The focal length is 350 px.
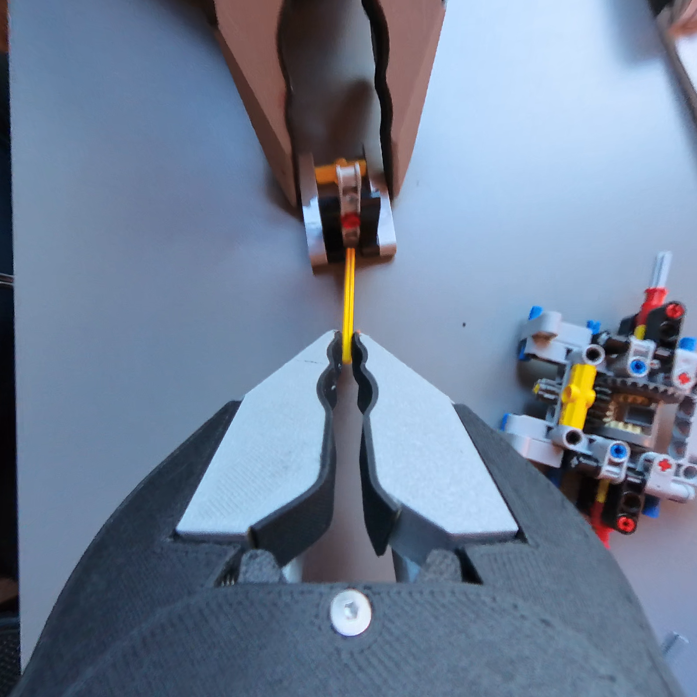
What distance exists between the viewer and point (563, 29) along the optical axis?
189 millimetres

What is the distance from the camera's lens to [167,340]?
164 mm

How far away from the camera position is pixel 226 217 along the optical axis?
0.574 feet

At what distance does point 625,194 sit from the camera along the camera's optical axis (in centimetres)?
17.1

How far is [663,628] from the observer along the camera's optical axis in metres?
0.135

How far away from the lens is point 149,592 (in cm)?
5.3

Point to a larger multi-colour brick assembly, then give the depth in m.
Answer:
(624, 404), 0.136 m

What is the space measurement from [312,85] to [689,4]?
0.177 metres

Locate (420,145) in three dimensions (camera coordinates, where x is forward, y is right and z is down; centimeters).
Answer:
(17.9, 3.6, -9.8)

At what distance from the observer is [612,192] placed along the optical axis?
6.76 inches

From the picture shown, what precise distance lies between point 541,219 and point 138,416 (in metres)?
0.207

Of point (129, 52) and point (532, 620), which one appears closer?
point (532, 620)

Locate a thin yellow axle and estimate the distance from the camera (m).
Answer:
(349, 295), 0.152 m

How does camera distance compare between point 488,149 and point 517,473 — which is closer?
point 517,473

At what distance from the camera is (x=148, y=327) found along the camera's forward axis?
166 mm

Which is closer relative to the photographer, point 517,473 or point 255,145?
point 517,473

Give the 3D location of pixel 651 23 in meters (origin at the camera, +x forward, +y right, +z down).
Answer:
(0.188, 0.152, -0.162)

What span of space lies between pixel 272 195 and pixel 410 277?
0.257ft

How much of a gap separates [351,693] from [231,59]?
178 millimetres
